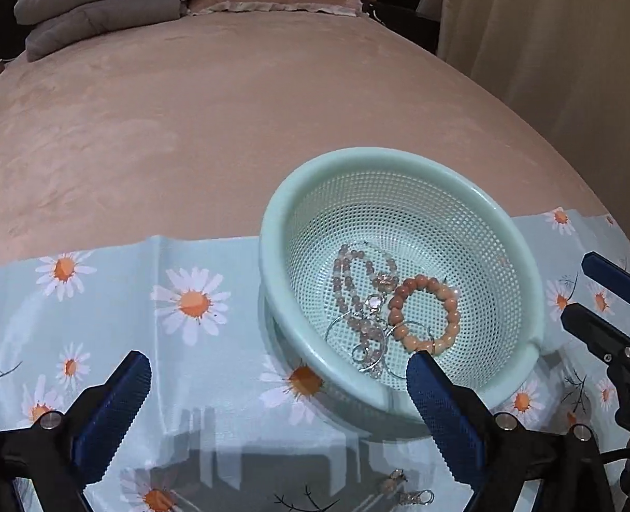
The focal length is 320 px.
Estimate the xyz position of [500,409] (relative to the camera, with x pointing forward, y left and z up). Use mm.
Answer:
(215, -162, -126)

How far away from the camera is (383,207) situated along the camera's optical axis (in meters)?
0.282

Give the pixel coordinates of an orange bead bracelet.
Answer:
(426, 308)

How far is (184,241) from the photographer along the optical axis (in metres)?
0.247

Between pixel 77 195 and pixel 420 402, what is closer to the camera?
pixel 420 402

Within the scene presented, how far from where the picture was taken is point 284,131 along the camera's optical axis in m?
0.372

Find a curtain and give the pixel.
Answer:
[563, 31]

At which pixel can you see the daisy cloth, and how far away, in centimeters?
(185, 300), 21.9 centimeters

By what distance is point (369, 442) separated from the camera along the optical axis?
188 mm

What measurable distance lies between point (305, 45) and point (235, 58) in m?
0.190

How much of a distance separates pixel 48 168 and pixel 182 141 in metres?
0.186

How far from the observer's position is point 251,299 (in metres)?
0.232

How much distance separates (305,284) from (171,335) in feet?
0.356

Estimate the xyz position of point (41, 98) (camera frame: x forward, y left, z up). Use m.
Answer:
(0.414, 0.549, 0.338)

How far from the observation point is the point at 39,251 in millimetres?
219

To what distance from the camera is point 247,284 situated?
239 millimetres

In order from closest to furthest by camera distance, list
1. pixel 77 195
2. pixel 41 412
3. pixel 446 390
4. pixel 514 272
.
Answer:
pixel 446 390
pixel 41 412
pixel 514 272
pixel 77 195

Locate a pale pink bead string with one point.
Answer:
(353, 280)

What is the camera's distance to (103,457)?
5.9 cm

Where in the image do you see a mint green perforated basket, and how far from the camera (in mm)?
[382, 171], 257 mm

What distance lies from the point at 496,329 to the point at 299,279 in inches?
6.41

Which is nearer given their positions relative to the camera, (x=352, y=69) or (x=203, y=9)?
(x=352, y=69)
